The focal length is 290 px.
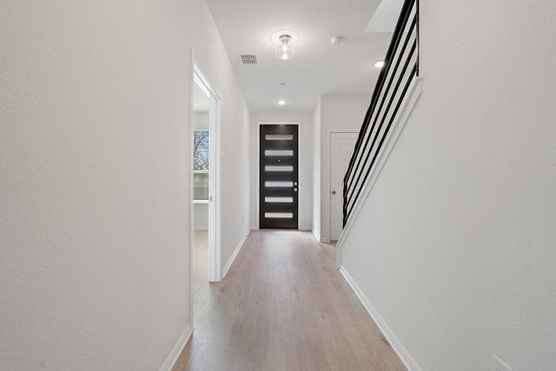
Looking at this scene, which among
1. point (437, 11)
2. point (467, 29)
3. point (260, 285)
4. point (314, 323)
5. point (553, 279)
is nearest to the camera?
point (553, 279)

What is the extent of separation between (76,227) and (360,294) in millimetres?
2446

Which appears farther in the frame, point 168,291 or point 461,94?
point 168,291

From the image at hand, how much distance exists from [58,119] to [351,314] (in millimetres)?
2351

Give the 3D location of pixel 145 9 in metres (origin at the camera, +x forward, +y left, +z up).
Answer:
(1.33, 0.61, 0.81)

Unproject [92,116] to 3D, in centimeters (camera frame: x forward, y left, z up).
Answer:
(95, 61, 22)

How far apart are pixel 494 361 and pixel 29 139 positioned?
1615mm

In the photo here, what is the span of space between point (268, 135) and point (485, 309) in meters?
5.50

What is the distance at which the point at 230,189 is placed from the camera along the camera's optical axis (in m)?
3.78

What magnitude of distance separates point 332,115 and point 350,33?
2.26 metres

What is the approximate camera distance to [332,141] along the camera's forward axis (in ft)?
17.0

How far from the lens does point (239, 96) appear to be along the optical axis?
4.51 meters

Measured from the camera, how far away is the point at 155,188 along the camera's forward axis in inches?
57.9

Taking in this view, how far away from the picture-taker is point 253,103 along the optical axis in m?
5.59

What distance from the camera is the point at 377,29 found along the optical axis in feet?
9.52

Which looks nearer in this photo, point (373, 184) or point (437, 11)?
point (437, 11)

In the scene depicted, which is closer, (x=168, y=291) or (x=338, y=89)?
(x=168, y=291)

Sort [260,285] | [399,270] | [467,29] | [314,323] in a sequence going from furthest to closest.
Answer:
[260,285] > [314,323] > [399,270] > [467,29]

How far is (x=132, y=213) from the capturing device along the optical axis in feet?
4.02

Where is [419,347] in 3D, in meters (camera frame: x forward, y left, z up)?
(1.58, -0.77, -0.88)

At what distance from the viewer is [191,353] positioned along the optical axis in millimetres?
1836

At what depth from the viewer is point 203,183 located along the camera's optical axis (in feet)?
21.3

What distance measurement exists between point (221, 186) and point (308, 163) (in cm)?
330
